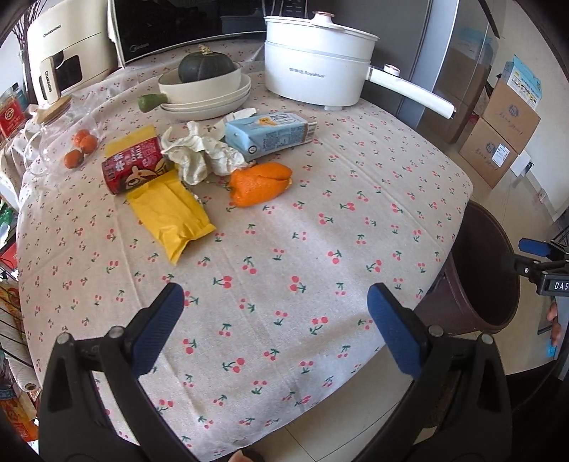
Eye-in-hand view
the white electric pot at (316, 67) vs the yellow wrapper at (170, 216) nearer	the yellow wrapper
the green squash at (206, 67) vs the cherry-print tablecloth at (284, 248) nearer	the cherry-print tablecloth
the spot at (276, 127) vs the spot at (350, 134) nearer	the spot at (276, 127)
the red can at (133, 166) vs the spot at (271, 314) nearer	the spot at (271, 314)
the spot at (302, 89) vs the blue carton at (267, 133) nearer	the blue carton at (267, 133)
the spot at (196, 143) vs the spot at (377, 78) nearer	the spot at (196, 143)
